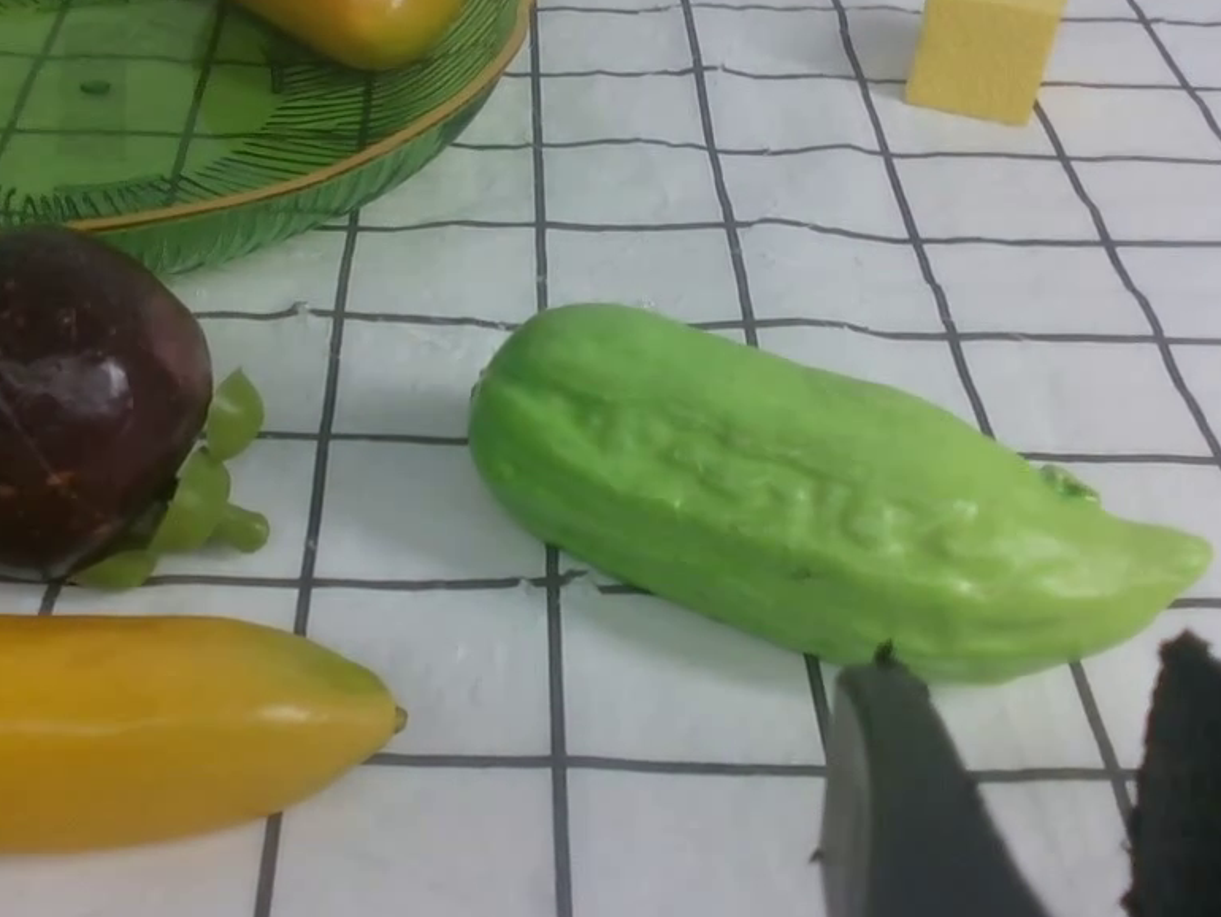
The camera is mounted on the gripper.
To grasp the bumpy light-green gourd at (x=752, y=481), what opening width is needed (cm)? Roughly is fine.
5
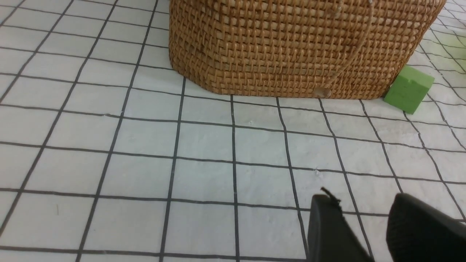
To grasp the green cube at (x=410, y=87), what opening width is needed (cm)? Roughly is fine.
3
